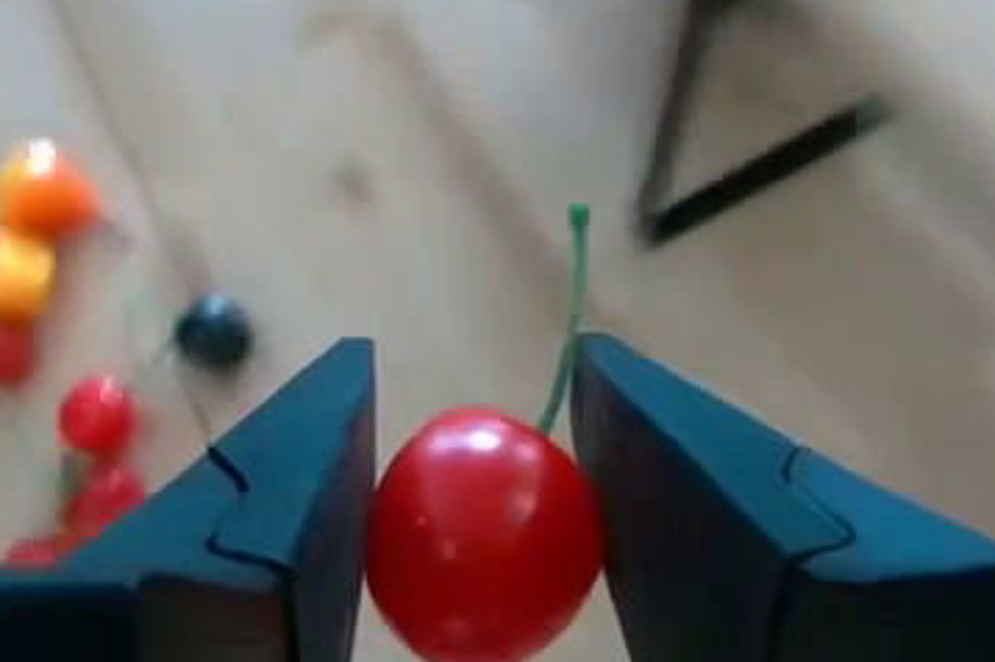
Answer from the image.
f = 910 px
width of the red cherry at (98, 401) - 2.3 cm.
the red cherry at (98, 401) z-depth - 28.2 cm.
